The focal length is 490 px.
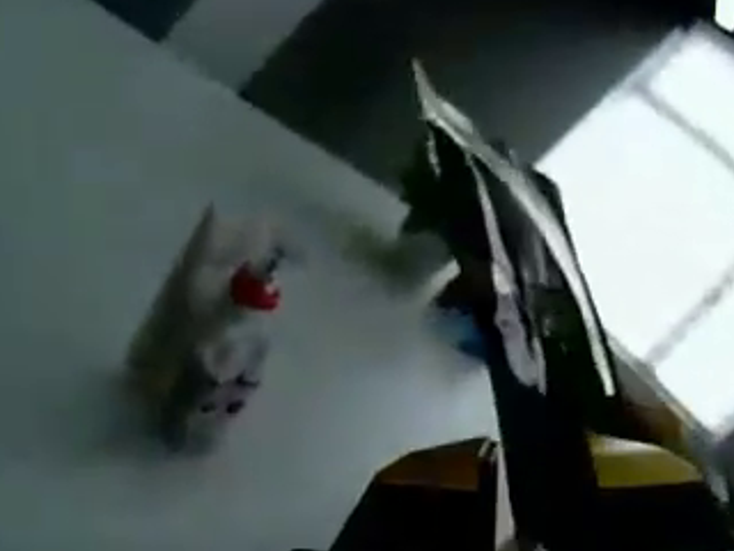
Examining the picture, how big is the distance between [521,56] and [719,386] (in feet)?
7.038

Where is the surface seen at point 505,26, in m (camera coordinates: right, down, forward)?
(0.779, -1.530, 2.620)

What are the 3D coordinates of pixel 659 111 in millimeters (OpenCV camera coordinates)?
(1516, -878, 2131)

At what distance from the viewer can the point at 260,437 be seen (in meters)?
0.426

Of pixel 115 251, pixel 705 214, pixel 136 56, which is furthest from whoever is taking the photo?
pixel 705 214

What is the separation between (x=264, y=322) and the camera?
0.358m

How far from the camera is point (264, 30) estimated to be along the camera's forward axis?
2664 mm

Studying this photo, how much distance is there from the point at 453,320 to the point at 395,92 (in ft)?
7.099

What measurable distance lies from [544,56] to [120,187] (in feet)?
8.585

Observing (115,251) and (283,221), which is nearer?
(115,251)

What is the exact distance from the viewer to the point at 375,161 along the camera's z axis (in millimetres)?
2947

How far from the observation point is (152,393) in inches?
14.38

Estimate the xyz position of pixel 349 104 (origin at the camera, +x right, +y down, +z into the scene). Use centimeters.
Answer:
(-15.1, -109.7, 306.1)

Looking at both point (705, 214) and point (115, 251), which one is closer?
point (115, 251)

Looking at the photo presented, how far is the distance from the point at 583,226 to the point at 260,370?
90.29 inches

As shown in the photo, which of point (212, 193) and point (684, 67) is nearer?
point (212, 193)

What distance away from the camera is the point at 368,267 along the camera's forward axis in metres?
1.012

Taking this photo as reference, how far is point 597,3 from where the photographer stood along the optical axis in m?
2.350

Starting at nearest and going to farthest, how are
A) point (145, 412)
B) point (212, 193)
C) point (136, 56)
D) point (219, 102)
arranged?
point (145, 412)
point (212, 193)
point (136, 56)
point (219, 102)

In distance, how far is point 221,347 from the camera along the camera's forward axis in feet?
1.029

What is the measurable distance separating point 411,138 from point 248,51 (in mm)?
1176

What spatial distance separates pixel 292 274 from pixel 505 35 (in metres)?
2.544

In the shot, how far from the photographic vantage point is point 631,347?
2.087 metres
